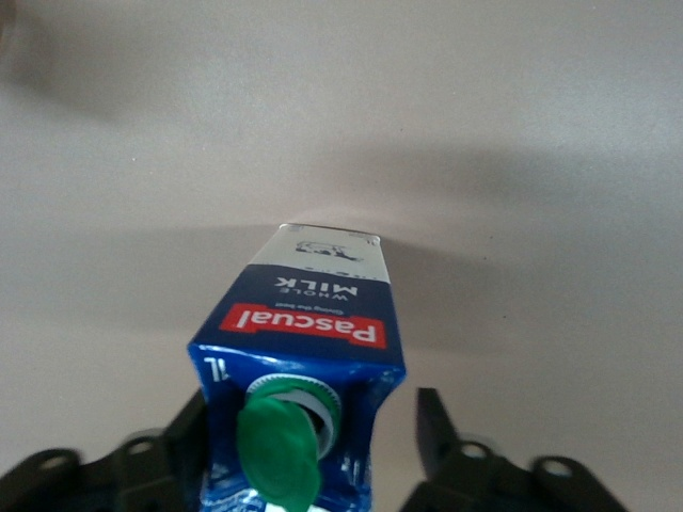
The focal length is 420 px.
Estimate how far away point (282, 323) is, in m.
0.149
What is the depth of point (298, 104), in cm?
28.7
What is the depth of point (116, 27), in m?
0.275
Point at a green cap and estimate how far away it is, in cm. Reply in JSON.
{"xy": [279, 442], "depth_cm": 12.0}
